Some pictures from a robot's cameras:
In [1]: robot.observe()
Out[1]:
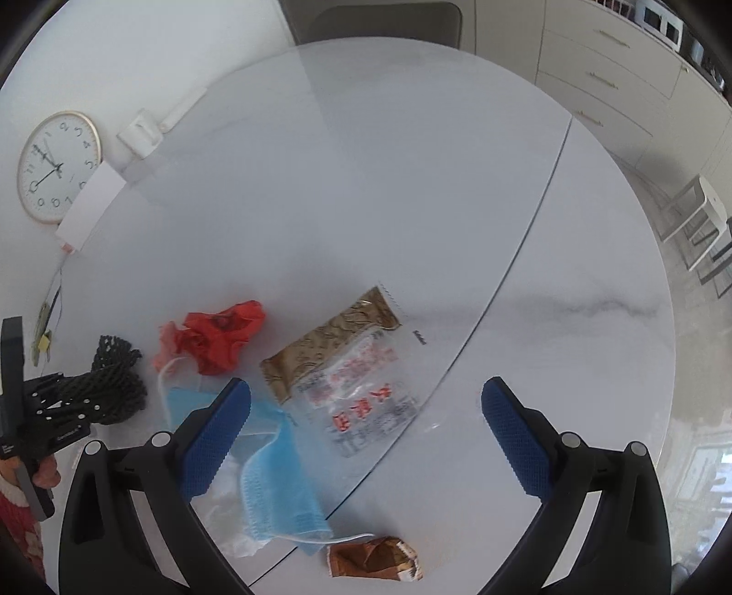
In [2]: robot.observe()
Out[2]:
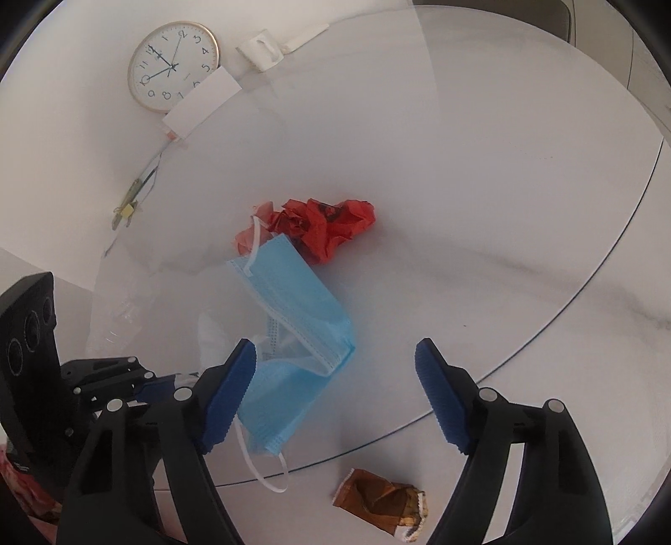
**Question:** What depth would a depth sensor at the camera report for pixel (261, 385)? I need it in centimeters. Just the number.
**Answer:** 12.2

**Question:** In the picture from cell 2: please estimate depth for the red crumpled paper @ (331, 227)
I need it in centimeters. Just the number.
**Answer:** 17.1

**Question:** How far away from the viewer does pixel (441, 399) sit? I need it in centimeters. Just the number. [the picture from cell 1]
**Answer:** 17.2

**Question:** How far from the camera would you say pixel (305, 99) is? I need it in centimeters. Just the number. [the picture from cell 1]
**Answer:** 33.7

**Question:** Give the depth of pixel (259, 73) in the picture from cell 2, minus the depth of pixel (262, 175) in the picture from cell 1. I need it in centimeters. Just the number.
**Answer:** 18.0

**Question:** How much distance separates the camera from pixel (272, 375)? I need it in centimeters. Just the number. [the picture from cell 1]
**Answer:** 17.4

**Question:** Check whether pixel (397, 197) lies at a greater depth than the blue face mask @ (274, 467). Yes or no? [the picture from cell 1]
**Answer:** Yes

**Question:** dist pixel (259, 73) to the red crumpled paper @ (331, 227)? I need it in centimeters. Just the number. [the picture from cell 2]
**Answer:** 56.8

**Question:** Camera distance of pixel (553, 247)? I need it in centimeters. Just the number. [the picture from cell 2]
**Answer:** 13.0

